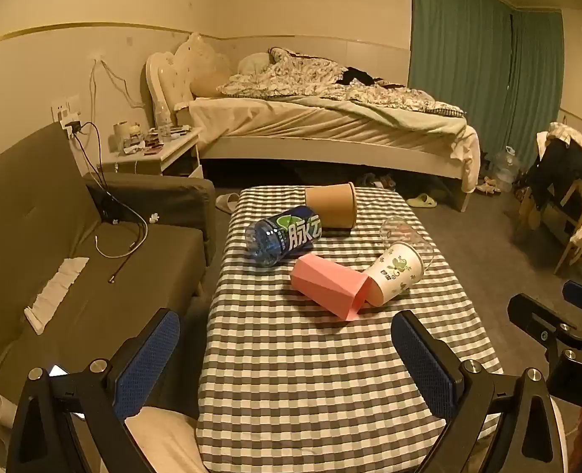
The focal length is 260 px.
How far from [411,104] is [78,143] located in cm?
173.6

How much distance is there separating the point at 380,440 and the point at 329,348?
0.433ft

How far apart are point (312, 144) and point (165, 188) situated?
898 millimetres

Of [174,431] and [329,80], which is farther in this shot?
[329,80]

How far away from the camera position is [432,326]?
0.31 m

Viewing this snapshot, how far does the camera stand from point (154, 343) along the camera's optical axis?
0.08 metres

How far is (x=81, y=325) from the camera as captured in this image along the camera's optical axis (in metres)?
0.47

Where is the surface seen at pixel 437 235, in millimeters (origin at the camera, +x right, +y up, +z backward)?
(856, 6, -1346)

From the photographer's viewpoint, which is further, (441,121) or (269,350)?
(441,121)

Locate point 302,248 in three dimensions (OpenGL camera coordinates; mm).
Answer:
(20, -21, -435)

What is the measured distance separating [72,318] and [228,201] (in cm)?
109.5

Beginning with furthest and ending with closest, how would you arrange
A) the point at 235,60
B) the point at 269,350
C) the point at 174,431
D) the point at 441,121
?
the point at 235,60 → the point at 441,121 → the point at 269,350 → the point at 174,431

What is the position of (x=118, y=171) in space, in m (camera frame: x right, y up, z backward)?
(-0.770, 0.292, -0.947)

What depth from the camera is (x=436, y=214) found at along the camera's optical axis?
1.53 metres

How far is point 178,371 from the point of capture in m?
0.68

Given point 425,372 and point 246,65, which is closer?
point 425,372

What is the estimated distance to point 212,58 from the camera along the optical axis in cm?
184.8

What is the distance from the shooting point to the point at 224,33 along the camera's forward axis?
209.5cm

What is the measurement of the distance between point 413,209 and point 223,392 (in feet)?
5.30

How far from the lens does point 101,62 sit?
0.76 meters

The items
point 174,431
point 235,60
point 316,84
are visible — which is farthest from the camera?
point 235,60

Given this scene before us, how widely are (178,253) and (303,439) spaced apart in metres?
0.64

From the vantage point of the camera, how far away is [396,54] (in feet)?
7.05
